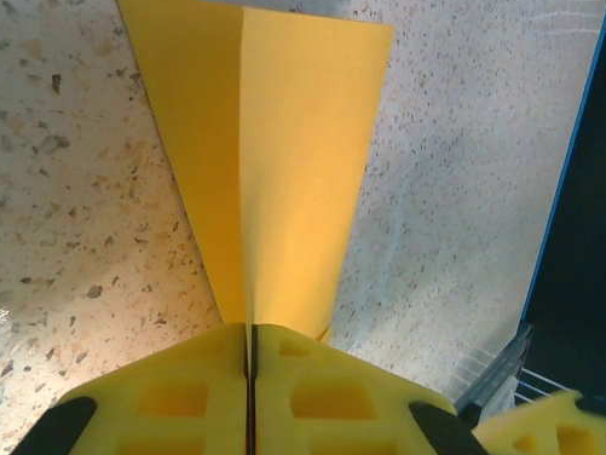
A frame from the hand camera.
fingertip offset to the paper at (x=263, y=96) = right 0.002 m, up 0.034 m and forward 0.055 m
